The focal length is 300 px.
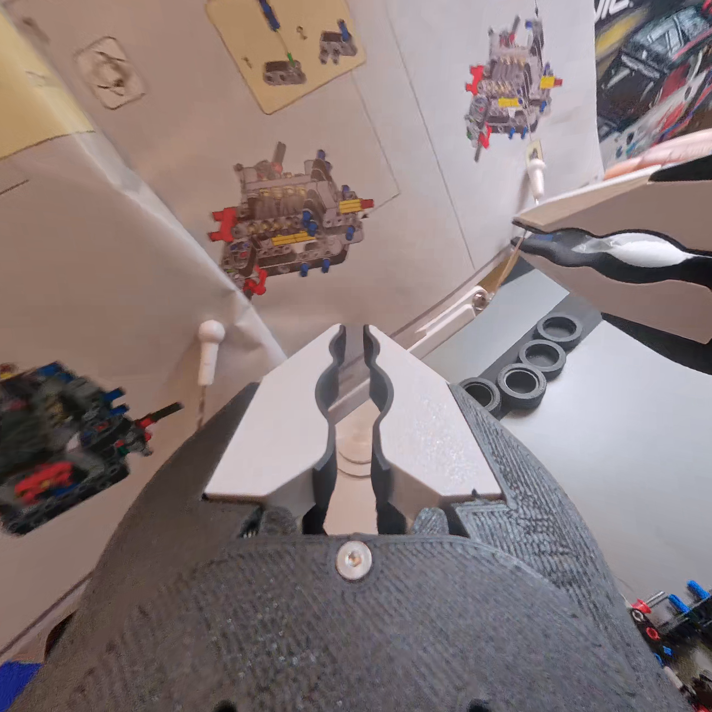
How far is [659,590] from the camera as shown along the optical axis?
19.8 centimetres

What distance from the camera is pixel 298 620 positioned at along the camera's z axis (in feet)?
0.14

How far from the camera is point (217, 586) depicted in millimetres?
47

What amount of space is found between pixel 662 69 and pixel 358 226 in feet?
1.21

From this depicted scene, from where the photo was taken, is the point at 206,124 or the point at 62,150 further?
the point at 206,124

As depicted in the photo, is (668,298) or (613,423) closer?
(668,298)

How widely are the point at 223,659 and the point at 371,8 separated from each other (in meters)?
0.21

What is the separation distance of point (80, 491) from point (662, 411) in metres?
0.40

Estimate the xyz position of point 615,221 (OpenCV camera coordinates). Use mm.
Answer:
(109, -56, 125)

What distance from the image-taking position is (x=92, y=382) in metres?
0.11

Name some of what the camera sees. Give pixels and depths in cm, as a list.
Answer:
- open instruction booklet (308, 127): 13.1 cm
- partly built dark Lego model (58, 443): 10.9 cm

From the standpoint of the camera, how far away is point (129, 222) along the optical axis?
0.10 m

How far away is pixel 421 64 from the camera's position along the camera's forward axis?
0.462 feet

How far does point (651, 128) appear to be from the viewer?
31.5cm

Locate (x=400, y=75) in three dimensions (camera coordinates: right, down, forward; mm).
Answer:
(21, -131, 139)

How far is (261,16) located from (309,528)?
337 mm

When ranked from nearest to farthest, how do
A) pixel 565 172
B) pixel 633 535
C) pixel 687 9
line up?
pixel 565 172 → pixel 633 535 → pixel 687 9

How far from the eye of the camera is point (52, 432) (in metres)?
0.11
